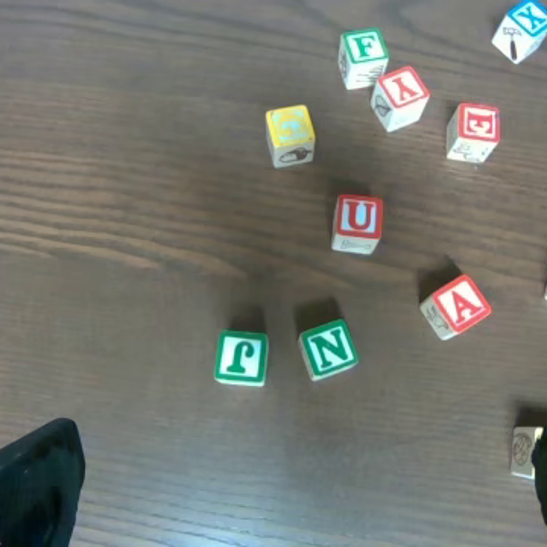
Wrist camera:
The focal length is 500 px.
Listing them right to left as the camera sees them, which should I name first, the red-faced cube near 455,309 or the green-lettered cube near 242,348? the red-faced cube
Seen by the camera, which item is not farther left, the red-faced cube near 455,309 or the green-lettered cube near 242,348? the red-faced cube
